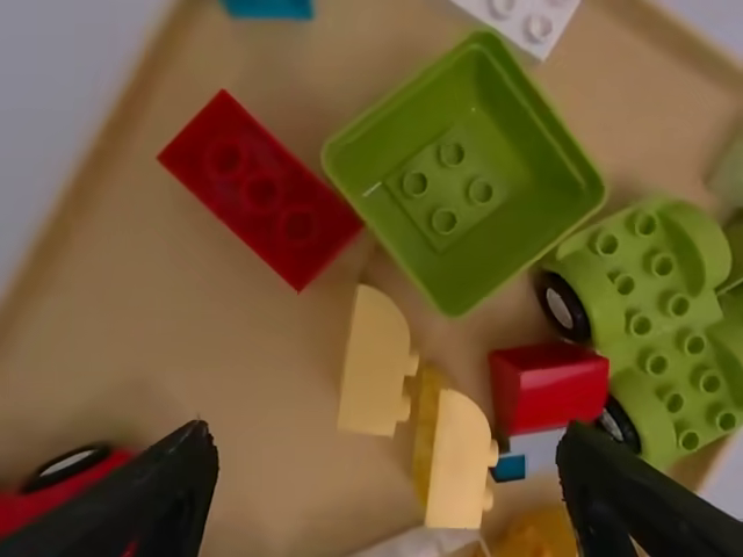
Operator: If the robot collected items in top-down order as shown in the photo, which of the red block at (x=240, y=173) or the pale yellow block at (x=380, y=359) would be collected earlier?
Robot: the red block
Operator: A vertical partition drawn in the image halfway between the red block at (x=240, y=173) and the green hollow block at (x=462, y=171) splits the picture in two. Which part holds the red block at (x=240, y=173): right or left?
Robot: left
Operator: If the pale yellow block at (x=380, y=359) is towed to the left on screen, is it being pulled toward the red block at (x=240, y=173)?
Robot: yes
